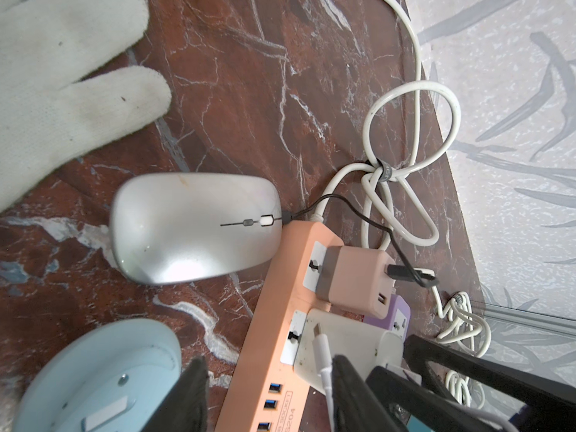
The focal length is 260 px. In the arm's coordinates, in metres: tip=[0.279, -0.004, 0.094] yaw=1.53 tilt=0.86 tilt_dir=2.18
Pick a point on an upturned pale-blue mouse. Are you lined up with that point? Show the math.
Upturned pale-blue mouse: at (93, 372)
Going straight down, the gripper lands at: (175, 313)
Gap right in the picture ≈ -0.048 m
Gap up in the picture ≈ 0.003 m
Picture right, in the arm's axes = (cos(yaw), sin(yaw)) = (cos(1.53), sin(1.53)) = (0.041, 0.999)
Picture up, in the arm's axes = (-sin(yaw), cos(yaw)) = (-0.999, 0.041)
Move = gap right × picture right + gap up × picture up = -0.048 × (0.041, 0.999) + 0.003 × (-0.999, 0.041) = (-0.005, -0.048) m
New position = tip + move = (0.279, -0.004) + (-0.005, -0.048) = (0.274, -0.052) m
Length of the move = √((-0.005)² + (-0.048)²) = 0.048 m
Lined up (within 0.02 m)? 0.048 ≥ 0.02, so no
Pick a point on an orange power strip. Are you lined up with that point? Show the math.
Orange power strip: at (297, 252)
Going straight down, the gripper lands at: (175, 313)
Gap right in the picture ≈ 0.081 m
Gap up in the picture ≈ 0.030 m
Picture right, in the arm's axes = (cos(yaw), sin(yaw)) = (cos(1.53), sin(1.53)) = (0.041, 0.999)
Picture up, in the arm's axes = (-sin(yaw), cos(yaw)) = (-0.999, 0.041)
Move = gap right × picture right + gap up × picture up = 0.081 × (0.041, 0.999) + 0.030 × (-0.999, 0.041) = (-0.027, 0.082) m
New position = tip + move = (0.279, -0.004) + (-0.027, 0.082) = (0.252, 0.078) m
Length of the move = √((-0.027)² + 0.082²) = 0.086 m
Lined up (within 0.02 m)? 0.086 ≥ 0.02, so no
